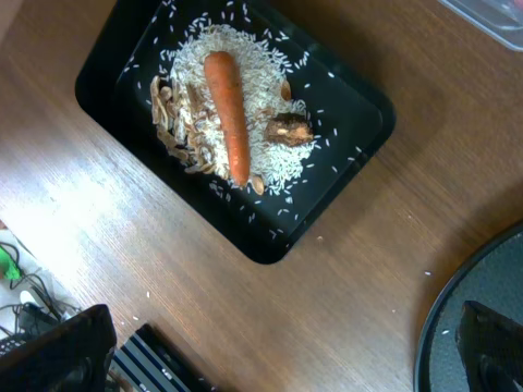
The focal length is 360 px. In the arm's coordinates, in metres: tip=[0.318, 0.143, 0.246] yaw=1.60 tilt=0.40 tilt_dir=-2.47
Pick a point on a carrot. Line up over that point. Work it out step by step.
Carrot: at (220, 69)
Spot straight below the gripper: (353, 197)
Gap right in the picture ≈ -0.120 m
Gap up in the picture ≈ 0.116 m
Picture right, in the arm's axes = (cos(yaw), sin(yaw)) = (cos(1.60), sin(1.60)) = (-0.029, 1.000)
Picture up, in the arm's axes = (-sin(yaw), cos(yaw)) = (-1.000, -0.029)
Move = gap right · picture right + gap up · picture up = -0.120 · (-0.029, 1.000) + 0.116 · (-1.000, -0.029) = (-0.113, -0.123) m
Goal = tip + move = (0.318, 0.143) + (-0.113, -0.123) = (0.205, 0.020) m
Distance to move = √((-0.113)² + (-0.123)²) = 0.167 m
Lined up already (within 0.02 m)? 0.167 ≥ 0.02, so no
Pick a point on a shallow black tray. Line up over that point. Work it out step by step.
Shallow black tray: at (121, 65)
Spot straight below the gripper: (353, 197)
Gap right in the picture ≈ -0.245 m
Gap up in the picture ≈ 0.130 m
Picture right, in the arm's axes = (cos(yaw), sin(yaw)) = (cos(1.60), sin(1.60)) = (-0.029, 1.000)
Picture up, in the arm's axes = (-sin(yaw), cos(yaw)) = (-1.000, -0.029)
Move = gap right · picture right + gap up · picture up = -0.245 · (-0.029, 1.000) + 0.130 · (-1.000, -0.029) = (-0.123, -0.249) m
Goal = tip + move = (0.318, 0.143) + (-0.123, -0.249) = (0.195, -0.106) m
Distance to move = √((-0.123)² + (-0.249)²) = 0.278 m
Lined up already (within 0.02 m)? 0.278 ≥ 0.02, so no
